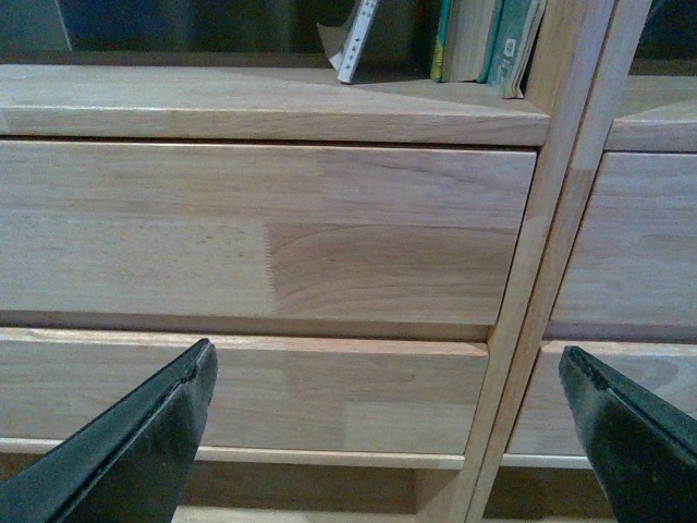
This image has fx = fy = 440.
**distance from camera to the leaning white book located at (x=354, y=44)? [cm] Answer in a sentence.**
The depth of the leaning white book located at (x=354, y=44) is 31.9 cm.

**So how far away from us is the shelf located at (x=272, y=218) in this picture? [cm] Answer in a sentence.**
The shelf located at (x=272, y=218) has a depth from the camera of 29.4 cm.

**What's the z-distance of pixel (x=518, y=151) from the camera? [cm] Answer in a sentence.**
Pixel (x=518, y=151) is at a depth of 26.5 cm.

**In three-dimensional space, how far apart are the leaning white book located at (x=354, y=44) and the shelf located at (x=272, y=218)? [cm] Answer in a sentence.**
The shelf located at (x=272, y=218) lies at a distance from the leaning white book located at (x=354, y=44) of about 14.5 cm.

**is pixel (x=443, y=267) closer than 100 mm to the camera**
No.

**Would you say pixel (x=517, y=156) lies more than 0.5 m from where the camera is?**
No.

